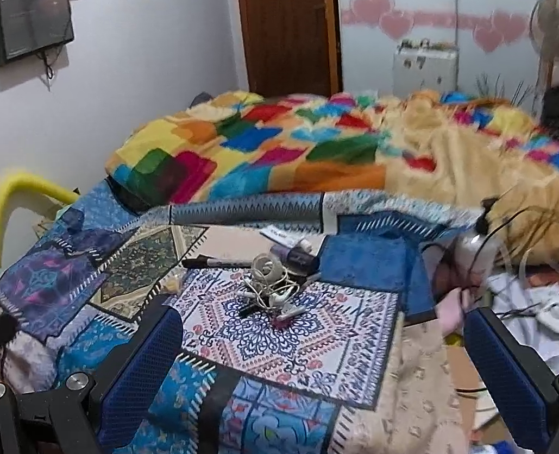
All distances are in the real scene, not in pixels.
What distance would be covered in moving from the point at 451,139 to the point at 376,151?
0.195 metres

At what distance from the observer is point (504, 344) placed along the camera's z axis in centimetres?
8.5

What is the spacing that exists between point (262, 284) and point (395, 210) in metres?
0.266

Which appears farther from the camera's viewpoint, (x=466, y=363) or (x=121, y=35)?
(x=121, y=35)

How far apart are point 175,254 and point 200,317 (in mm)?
162

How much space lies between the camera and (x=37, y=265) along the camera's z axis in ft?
1.764

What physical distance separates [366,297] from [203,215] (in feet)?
1.422

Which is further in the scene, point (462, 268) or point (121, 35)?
point (121, 35)

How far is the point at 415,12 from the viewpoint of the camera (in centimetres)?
162.0

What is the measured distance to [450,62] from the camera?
1428 millimetres

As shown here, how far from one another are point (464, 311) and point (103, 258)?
63.2 cm

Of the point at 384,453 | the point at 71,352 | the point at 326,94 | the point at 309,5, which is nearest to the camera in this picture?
the point at 384,453

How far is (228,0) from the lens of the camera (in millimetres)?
2412

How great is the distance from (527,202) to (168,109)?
201.1 cm

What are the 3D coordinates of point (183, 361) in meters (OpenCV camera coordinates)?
(-0.120, 0.164, 0.378)

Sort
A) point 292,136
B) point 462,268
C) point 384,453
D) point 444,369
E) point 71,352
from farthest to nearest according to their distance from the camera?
point 292,136 → point 462,268 → point 71,352 → point 444,369 → point 384,453

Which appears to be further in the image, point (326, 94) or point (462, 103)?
point (326, 94)

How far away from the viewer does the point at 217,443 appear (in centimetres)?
31.6

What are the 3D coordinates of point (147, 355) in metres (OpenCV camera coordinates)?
(-0.044, 0.042, 0.098)

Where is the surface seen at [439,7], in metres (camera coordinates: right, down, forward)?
(0.933, -1.346, 1.550)

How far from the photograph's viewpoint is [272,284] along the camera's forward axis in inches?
16.76

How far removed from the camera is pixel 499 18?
1451 mm

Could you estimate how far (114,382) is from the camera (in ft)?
0.265
